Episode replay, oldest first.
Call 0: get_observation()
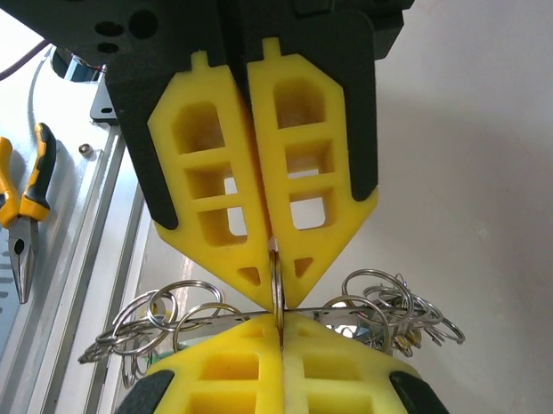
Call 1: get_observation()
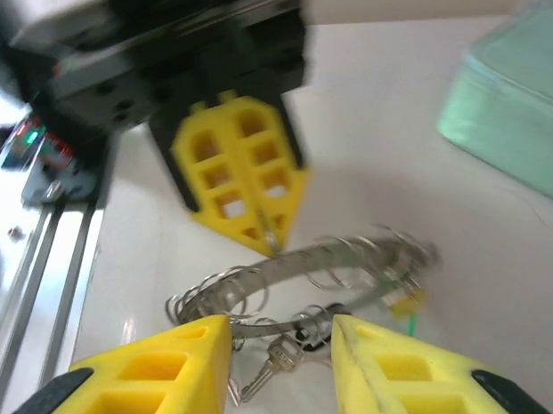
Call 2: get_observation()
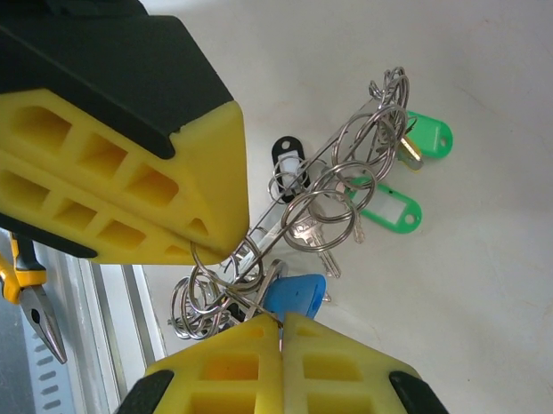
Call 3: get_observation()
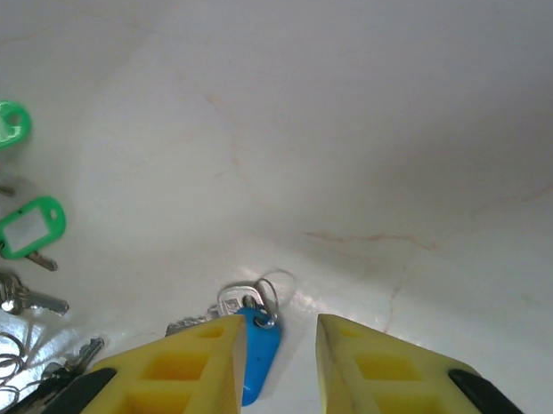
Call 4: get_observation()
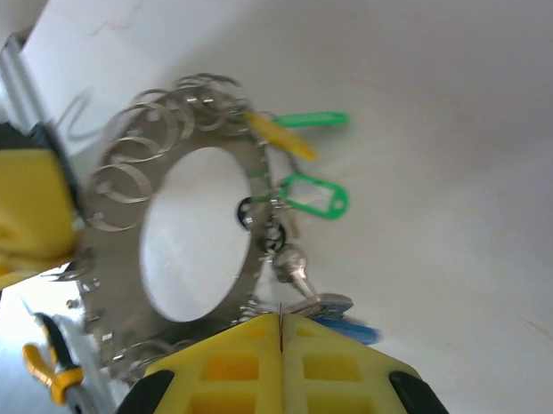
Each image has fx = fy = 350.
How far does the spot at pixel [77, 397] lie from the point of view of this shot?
29.8 centimeters

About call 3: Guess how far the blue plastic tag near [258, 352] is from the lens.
13.5 centimeters

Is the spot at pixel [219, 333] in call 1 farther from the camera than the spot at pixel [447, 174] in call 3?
no

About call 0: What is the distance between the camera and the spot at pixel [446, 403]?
21.3 centimeters

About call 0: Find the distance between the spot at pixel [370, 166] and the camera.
7.8 centimeters

